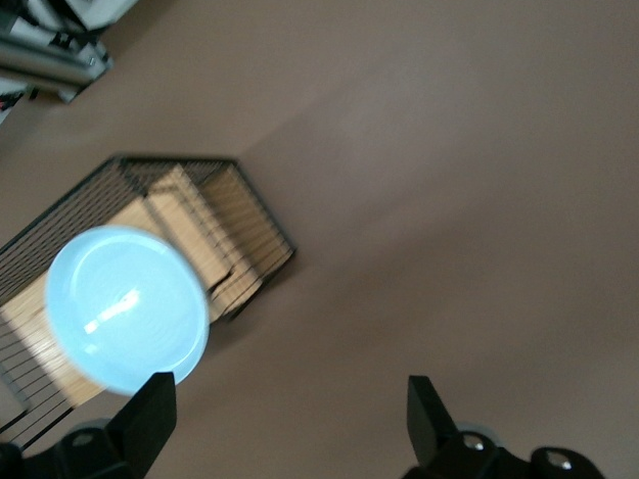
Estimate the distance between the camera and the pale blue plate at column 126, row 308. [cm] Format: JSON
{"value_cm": 40.6}
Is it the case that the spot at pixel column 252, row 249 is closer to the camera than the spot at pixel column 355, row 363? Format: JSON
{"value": true}
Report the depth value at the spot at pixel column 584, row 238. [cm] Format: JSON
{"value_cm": 49.1}
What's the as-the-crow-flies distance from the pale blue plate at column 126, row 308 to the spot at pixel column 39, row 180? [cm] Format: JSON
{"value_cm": 33.7}
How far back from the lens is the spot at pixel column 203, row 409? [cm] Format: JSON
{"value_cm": 63.0}
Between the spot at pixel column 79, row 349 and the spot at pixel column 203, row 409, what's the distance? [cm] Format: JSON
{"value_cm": 27.7}
